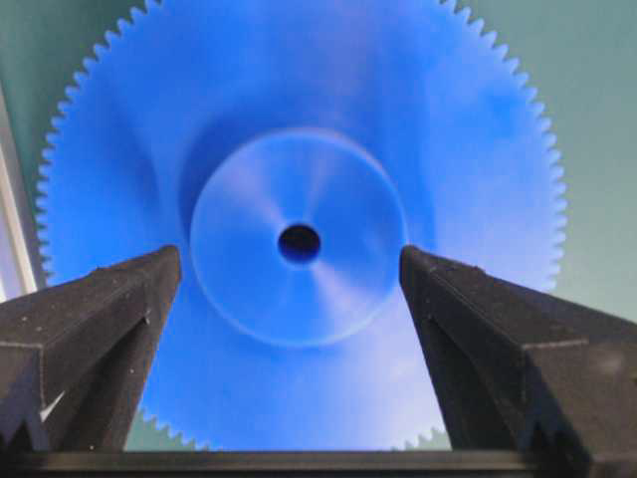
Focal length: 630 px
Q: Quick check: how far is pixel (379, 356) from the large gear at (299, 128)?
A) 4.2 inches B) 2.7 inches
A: B) 2.7 inches
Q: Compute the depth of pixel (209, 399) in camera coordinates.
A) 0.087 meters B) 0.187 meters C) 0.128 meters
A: B) 0.187 meters
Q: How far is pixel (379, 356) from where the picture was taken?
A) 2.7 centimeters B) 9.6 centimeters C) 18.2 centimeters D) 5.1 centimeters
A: C) 18.2 centimeters
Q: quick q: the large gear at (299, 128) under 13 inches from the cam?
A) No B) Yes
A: B) Yes
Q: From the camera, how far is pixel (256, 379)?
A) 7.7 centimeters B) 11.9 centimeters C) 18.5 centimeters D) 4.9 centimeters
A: C) 18.5 centimeters
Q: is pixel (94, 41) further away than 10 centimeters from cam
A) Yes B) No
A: A) Yes
